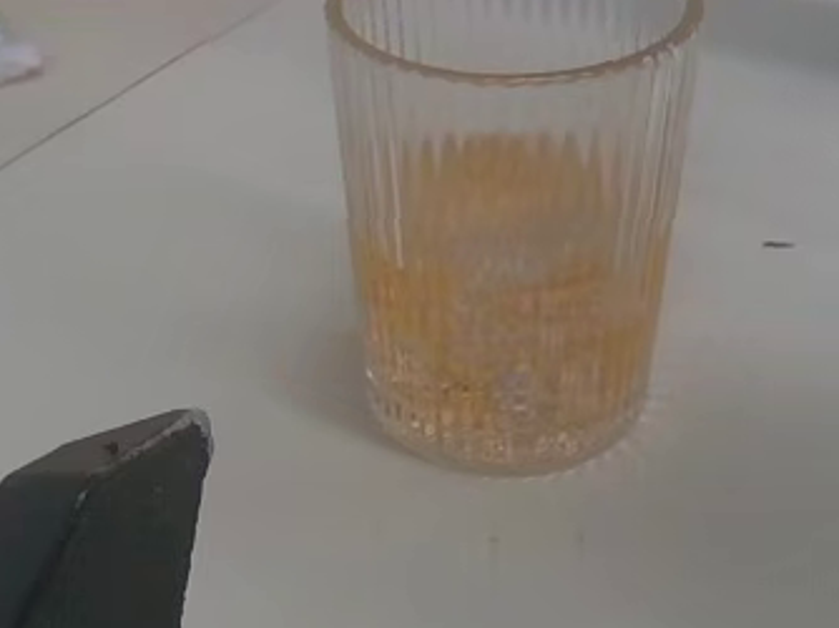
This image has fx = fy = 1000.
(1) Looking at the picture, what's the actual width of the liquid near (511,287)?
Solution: 6.2 centimetres
